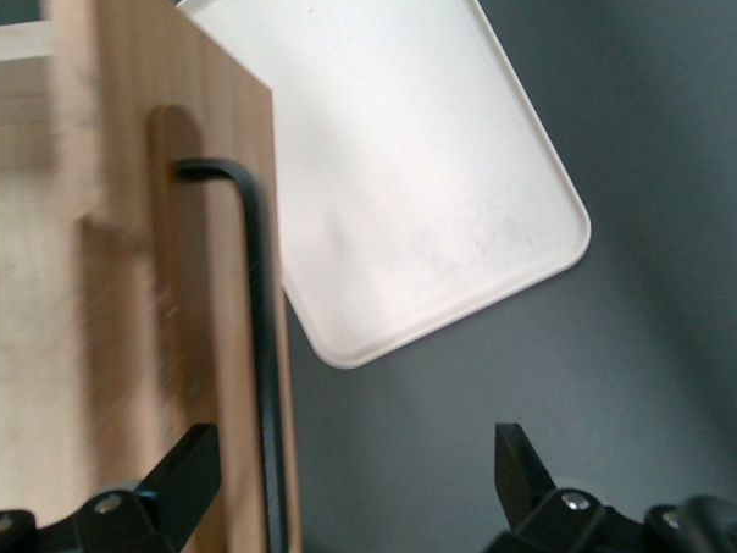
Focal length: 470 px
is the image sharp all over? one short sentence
No, it's a bit soft, with the wood at the left edge noticeably blurry.

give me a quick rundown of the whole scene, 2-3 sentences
A light wooden piece of furniture with a black bar handle fills the left side. To its right, a white tray with rounded corners lies on a plain dark grey surface. Two black gripper fingers show at the bottom edge.

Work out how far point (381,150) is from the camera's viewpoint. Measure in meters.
approximately 0.436 meters

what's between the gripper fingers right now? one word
Nothing

